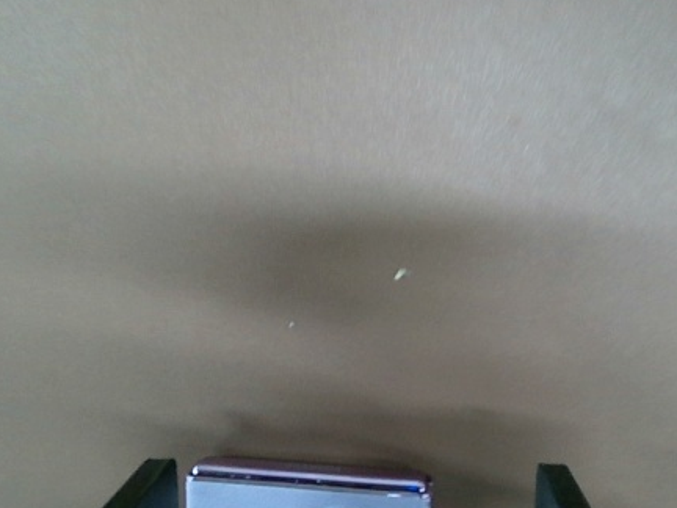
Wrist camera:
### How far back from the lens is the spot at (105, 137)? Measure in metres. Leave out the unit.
0.192

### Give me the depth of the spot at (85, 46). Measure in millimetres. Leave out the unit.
190

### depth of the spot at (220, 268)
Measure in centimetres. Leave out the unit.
19.2

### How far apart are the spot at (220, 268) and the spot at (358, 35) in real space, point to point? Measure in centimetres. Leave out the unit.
8.2

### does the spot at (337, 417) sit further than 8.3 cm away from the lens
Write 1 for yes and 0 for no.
1

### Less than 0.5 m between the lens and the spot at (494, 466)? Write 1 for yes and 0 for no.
1

